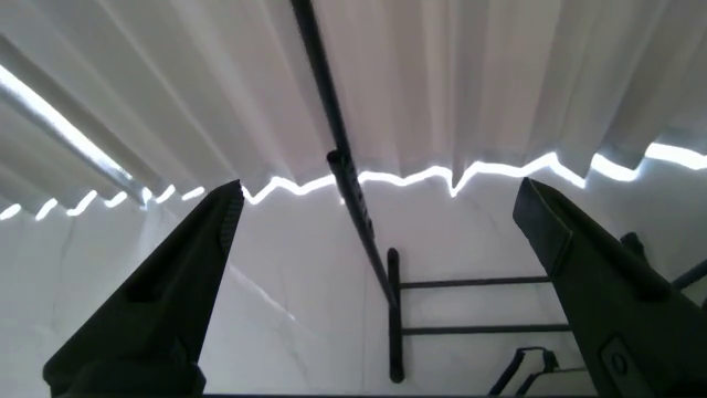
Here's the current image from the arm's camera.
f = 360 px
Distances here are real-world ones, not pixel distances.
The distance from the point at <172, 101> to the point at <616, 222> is 1.41m.
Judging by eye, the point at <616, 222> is 1.10m from the camera.
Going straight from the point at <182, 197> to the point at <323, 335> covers 0.84m.
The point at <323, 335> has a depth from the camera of 1.09m.
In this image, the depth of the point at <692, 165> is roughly 1.15m.
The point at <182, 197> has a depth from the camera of 1.49m.
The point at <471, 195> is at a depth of 1.25m.
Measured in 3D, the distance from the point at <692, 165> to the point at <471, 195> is 0.69m.
